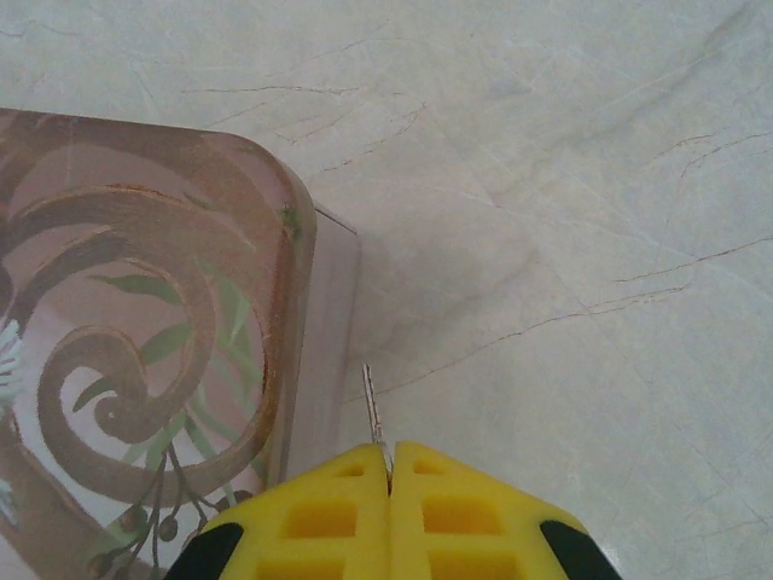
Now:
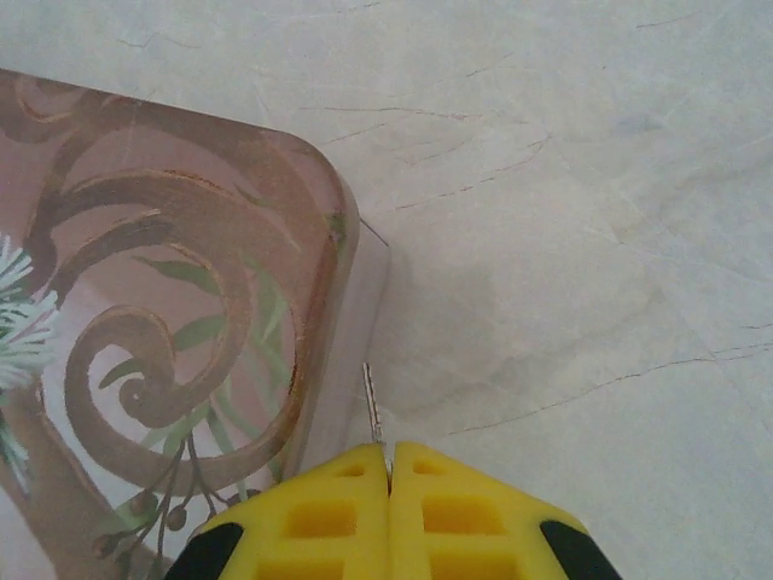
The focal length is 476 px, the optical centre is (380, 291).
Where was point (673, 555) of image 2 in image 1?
[559, 499]
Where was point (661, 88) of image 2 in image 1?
[527, 53]
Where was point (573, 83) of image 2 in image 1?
[443, 52]
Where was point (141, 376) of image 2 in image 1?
moved
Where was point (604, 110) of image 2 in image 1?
[474, 77]
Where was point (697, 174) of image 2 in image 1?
[565, 135]
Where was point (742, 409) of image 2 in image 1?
[616, 358]
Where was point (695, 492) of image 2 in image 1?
[577, 439]
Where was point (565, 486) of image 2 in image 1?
[458, 443]
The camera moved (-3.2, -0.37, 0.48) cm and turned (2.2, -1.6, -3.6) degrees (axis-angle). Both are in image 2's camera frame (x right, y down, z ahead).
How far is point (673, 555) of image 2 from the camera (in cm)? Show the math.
Same point in image 1: (559, 499)
Lens distortion: small
With the camera's turn undone = (559, 499) rotated by (-2.2, 1.6, 3.6) degrees = (563, 535)
Parallax in x = 563 - 673 = -110 px
Pixels from centre = 563 - 380 = 183 px
Depth = (focal length · move right - pixels from centre · move ahead) / parallax = (476 · (-3.2) - 183 · 0.48) / (-110) = (-1523.2 - 87.84) / (-110) = -1611.04 / (-110) = 14.6 cm
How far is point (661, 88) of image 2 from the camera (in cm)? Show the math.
Same point in image 1: (527, 53)
Lens distortion: small
With the camera's turn undone = (527, 53) rotated by (-2.2, 1.6, 3.6) degrees = (553, 83)
Parallax in x = 553 - 661 = -108 px
Pixels from centre = 553 - 380 = 173 px
Depth = (focal length · move right - pixels from centre · move ahead) / parallax = (476 · (-3.2) - 173 · 0.48) / (-108) = (-1523.2 - 83.04) / (-108) = -1606.24 / (-108) = 14.9 cm
